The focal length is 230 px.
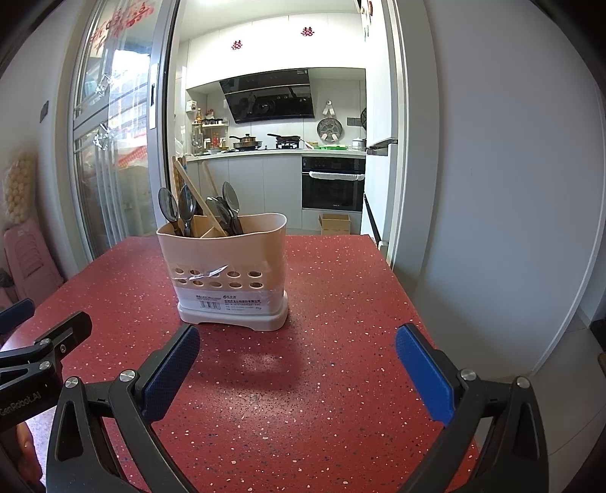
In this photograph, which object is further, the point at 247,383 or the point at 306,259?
the point at 306,259

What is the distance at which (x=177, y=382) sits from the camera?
0.256 feet

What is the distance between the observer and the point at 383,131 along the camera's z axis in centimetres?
59.0

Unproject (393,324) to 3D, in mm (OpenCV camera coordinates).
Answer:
(131, 89, 292)

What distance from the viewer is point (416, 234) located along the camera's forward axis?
1.437ft

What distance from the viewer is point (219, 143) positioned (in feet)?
7.401

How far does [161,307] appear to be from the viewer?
1.060 feet

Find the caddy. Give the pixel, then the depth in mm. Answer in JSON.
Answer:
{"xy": [227, 277], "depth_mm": 256}

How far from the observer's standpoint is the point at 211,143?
2224 millimetres

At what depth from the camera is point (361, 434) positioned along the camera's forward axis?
0.158 meters

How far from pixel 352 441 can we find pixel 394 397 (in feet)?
0.214

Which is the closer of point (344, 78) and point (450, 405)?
point (450, 405)

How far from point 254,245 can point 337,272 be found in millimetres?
229

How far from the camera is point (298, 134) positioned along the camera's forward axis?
2.163 meters

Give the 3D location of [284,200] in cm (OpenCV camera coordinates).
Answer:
(-11.2, -52.0, 201.2)

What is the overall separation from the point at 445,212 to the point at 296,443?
468 millimetres

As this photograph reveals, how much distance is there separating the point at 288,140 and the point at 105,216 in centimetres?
175.8

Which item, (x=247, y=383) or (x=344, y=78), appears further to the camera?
(x=344, y=78)
